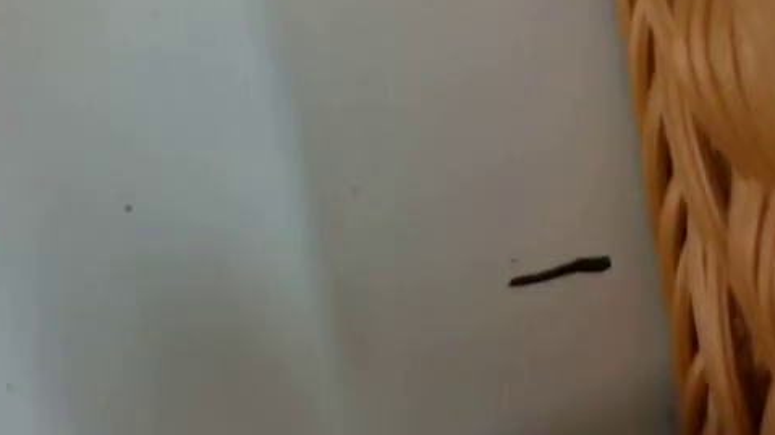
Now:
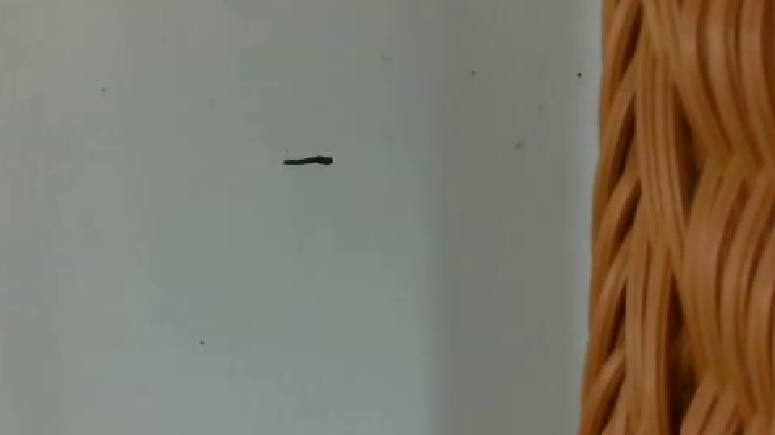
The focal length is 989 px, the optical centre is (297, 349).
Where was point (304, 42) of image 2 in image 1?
[540, 33]
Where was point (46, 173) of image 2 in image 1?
[37, 386]
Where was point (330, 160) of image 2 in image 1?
[605, 263]
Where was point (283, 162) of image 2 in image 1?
[513, 282]
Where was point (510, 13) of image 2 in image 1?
out of view
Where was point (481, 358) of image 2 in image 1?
out of view
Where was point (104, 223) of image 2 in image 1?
out of view
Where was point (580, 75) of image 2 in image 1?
out of view
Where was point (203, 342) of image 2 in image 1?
out of view
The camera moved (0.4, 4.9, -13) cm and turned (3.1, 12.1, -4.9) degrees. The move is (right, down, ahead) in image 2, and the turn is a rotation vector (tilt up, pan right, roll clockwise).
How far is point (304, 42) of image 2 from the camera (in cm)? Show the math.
Same point in image 1: (540, 33)
Lens distortion: small
Corrected for the turn = (540, 33) rotated by (-3.1, -12.1, 4.9) degrees = (347, 112)
Disparity in y = 112 − 42 = 70 px
Pixels from centre = 112 − 349 = -237 px
Depth = (focal length × move down − pixels from centre × move ahead) ÷ disparity = (989 × 4.9 − (-237) × (-13)) ÷ 70 = (4846.1 − 3081) ÷ 70 = 1765.1 ÷ 70 = 25.2 cm
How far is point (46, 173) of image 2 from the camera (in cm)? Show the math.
Same point in image 1: (37, 386)
Lens distortion: small
Corrected for the turn = (37, 386) rotated by (-3.1, -12.1, 4.9) degrees = (-209, 411)
Disparity in x = -209 − 46 = -255 px
Pixels from centre = -209 − 297 = -506 px
Depth = (focal length × move right − pixels from centre × move ahead) ÷ disparity = (989 × 0.4 − (-506) × (-13)) ÷ (-255) = (395.6 − 6578) ÷ (-255) = -6182.4 ÷ (-255) = 24.2 cm
